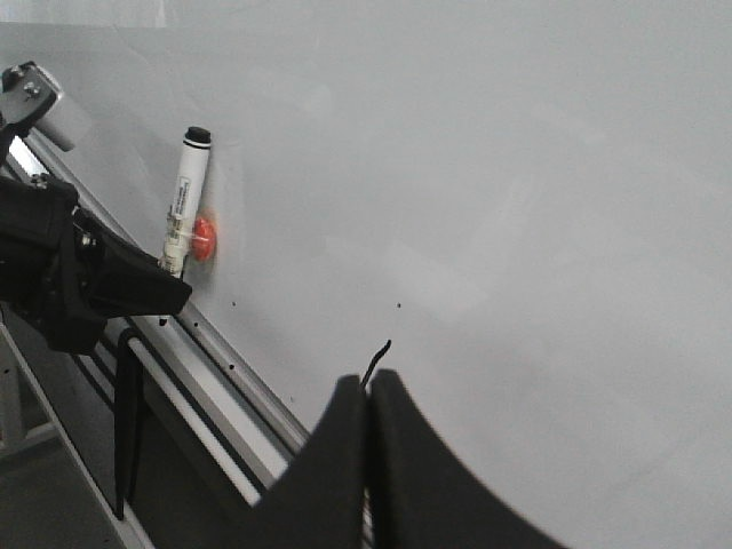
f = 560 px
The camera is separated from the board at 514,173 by 20.6 centimeters.
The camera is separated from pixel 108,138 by 45.0 centimeters.
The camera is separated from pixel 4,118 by 27.1 centimeters.
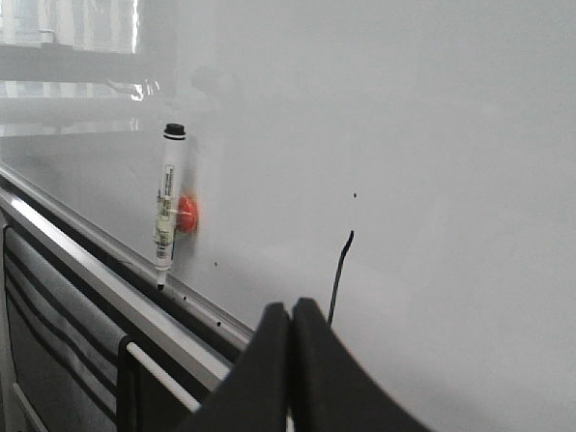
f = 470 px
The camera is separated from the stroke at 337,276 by 28.4 centimeters.
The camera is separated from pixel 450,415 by 24.5 centimeters.
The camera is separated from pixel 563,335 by 20.0 centimeters.
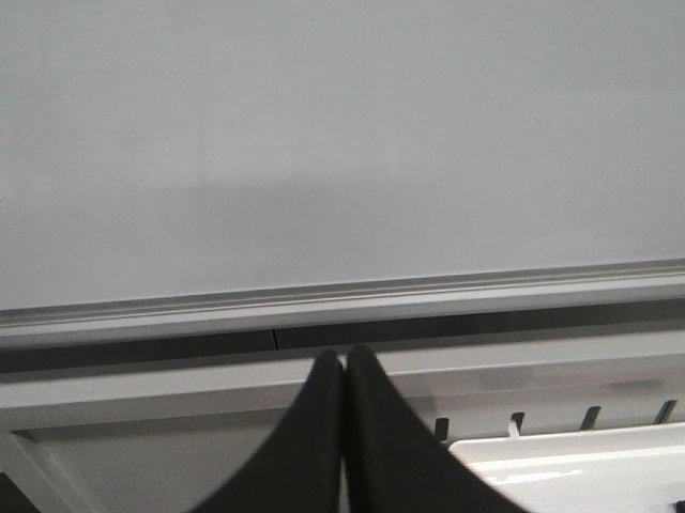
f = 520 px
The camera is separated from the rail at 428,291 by 23.4 centimeters.
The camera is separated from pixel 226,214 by 20.0 centimeters.
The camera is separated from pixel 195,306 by 22.9 centimeters.
